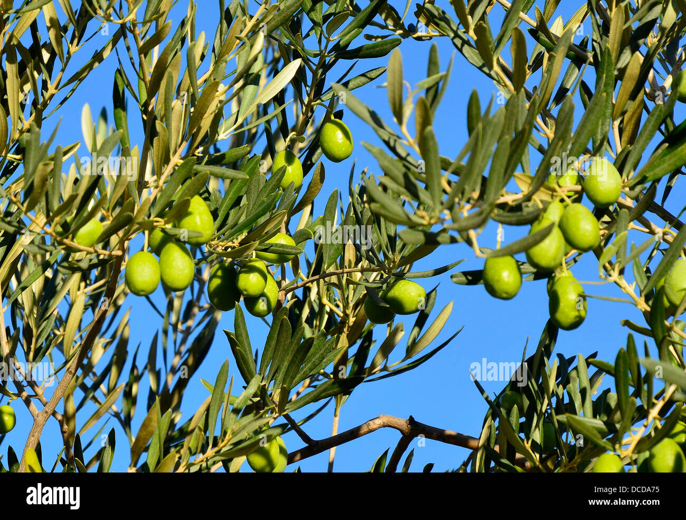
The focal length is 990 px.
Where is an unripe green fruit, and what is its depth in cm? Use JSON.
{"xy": [546, 247], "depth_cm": 42.6}
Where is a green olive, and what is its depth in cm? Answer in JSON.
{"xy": [567, 304], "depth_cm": 44.8}
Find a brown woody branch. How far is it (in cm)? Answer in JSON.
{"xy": [401, 427], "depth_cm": 56.8}
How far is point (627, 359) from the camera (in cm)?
44.8
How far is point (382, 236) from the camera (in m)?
0.564
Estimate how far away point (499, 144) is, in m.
0.395
